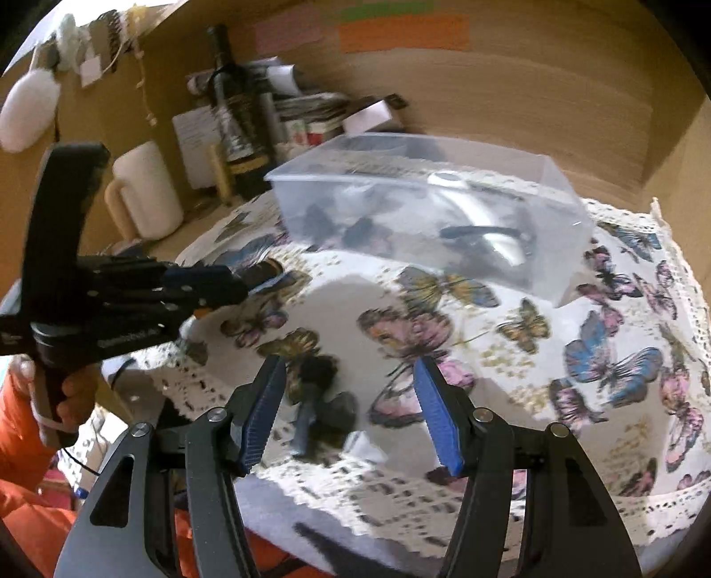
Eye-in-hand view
Q1. Please tell me the depth of the spot at pixel <165, 389> as seen from the camera. Answer in m.
A1. Approx. 0.153 m

Q2. So how far away from us is the spot at pixel <374, 393> in this picture (m)?
A2. Approx. 0.144 m

Q3. From the camera's viewpoint, is the spot at pixel <261, 224> closer in than the spot at pixel <214, 424>?
A3. No

